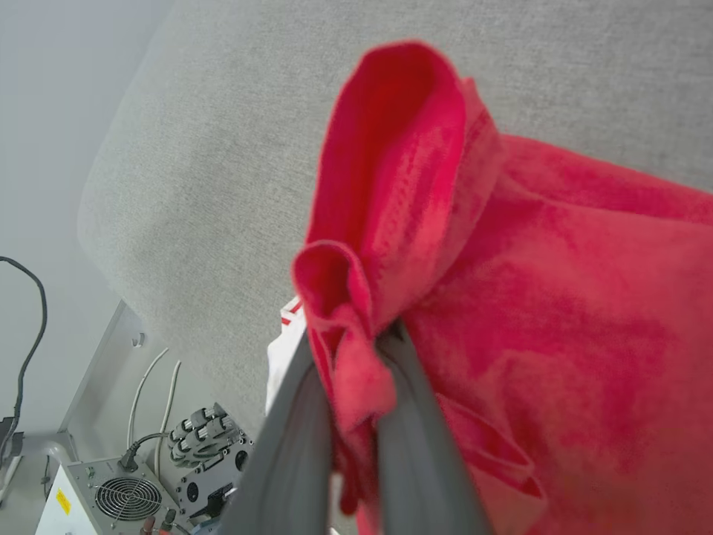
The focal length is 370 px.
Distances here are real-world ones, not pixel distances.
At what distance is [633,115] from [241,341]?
0.797ft

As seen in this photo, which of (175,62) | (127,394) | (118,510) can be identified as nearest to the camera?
(175,62)

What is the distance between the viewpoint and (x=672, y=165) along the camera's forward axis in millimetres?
135

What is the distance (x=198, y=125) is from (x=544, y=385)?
33.3 centimetres

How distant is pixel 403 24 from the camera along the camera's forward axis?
0.742 ft

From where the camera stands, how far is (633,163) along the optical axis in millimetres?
142

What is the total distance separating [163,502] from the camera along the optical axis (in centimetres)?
65.5

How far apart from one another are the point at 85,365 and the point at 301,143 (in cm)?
96.6

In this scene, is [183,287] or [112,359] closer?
[183,287]

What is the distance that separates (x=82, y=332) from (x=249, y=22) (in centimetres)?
84.2

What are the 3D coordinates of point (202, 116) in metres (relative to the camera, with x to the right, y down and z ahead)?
(-0.140, -0.137, 0.322)

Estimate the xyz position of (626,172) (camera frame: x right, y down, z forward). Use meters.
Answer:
(0.100, -0.035, 0.133)

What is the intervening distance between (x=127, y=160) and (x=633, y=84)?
1.469 feet

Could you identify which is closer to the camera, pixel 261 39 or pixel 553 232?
pixel 553 232

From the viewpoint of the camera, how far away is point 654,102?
0.144 m

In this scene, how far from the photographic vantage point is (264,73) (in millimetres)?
290

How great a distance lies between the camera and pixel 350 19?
255 millimetres

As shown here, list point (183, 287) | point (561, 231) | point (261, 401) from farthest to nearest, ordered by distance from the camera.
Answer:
point (183, 287) > point (261, 401) > point (561, 231)

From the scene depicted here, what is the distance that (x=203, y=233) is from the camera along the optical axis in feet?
0.929

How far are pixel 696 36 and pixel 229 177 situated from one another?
27.5cm

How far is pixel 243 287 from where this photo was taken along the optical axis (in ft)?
0.814

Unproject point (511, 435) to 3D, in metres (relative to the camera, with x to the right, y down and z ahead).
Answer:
(0.053, 0.058, 0.125)

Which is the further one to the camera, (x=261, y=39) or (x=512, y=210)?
(x=261, y=39)
